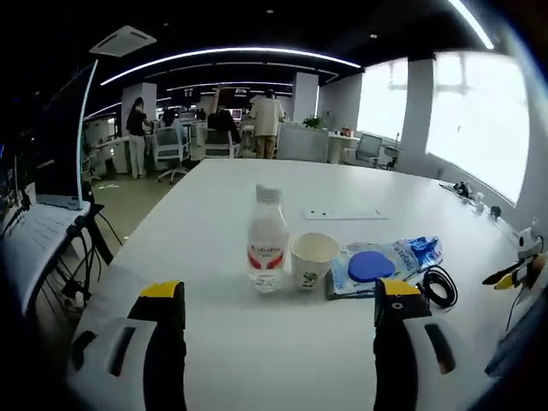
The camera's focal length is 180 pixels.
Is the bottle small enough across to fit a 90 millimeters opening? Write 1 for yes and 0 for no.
1
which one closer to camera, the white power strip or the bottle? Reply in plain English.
The bottle is nearer the lens.
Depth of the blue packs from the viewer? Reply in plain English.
The camera is 311 millimeters from the blue packs.
